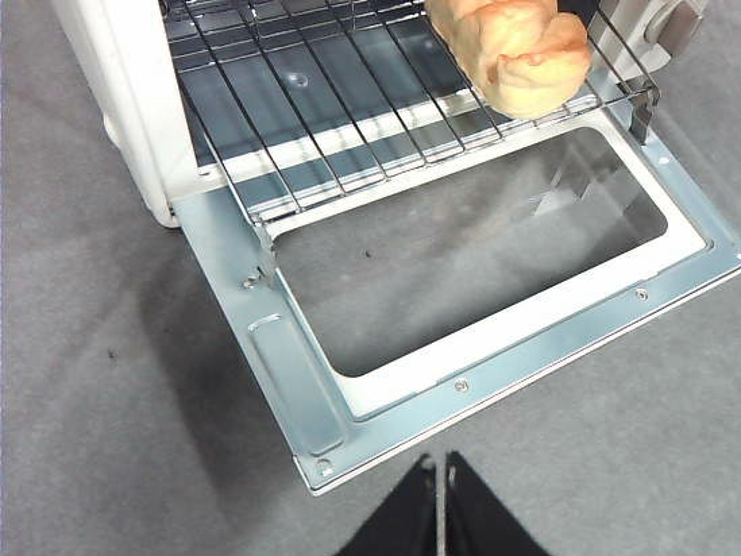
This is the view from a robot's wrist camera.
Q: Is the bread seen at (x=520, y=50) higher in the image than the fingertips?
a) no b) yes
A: b)
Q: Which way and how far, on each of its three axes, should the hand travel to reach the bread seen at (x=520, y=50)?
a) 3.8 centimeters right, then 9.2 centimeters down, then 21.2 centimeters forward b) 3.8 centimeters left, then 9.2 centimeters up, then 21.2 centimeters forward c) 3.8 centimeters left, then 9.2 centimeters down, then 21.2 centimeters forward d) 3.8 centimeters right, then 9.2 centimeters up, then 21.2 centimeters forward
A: d)
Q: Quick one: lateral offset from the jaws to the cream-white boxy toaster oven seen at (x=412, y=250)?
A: 1.8 centimeters left
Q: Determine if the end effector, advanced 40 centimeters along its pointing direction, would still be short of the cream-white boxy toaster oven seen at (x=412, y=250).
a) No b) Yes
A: a)
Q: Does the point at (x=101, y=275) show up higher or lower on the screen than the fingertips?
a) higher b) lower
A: a)
